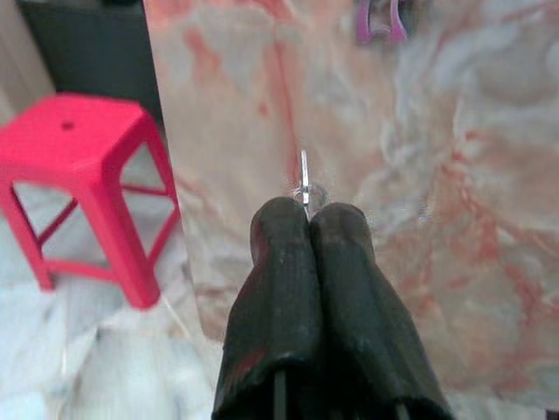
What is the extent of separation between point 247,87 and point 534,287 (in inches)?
14.20

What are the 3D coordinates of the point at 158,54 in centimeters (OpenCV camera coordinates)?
(-10.2, -13.3, 29.1)

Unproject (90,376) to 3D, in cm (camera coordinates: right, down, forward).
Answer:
(-42.6, 36.3, 78.8)

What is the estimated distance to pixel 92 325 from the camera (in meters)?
0.866

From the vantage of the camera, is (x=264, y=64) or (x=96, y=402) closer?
(x=264, y=64)

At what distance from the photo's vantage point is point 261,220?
9.1 cm

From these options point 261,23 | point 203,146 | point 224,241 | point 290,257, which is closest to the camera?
point 290,257

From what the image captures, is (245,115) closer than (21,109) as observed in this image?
Yes

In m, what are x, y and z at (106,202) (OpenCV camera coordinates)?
(-0.340, -0.023, 0.685)

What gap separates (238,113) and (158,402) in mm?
702

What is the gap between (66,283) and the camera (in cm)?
94.0

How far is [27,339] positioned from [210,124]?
2.740 ft

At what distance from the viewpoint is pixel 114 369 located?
79.9cm

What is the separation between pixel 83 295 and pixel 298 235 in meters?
1.009

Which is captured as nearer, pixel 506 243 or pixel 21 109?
pixel 506 243

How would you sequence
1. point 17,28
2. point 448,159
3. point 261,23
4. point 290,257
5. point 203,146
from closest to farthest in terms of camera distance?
point 290,257
point 261,23
point 448,159
point 203,146
point 17,28

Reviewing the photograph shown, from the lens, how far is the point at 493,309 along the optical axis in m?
0.409

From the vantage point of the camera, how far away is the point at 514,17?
22.5 centimetres

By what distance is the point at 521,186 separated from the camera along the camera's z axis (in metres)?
0.302

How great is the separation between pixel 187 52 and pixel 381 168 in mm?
192

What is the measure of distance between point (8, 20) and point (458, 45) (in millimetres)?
1152

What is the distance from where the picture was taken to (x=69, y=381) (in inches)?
30.74

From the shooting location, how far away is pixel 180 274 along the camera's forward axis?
0.968 m
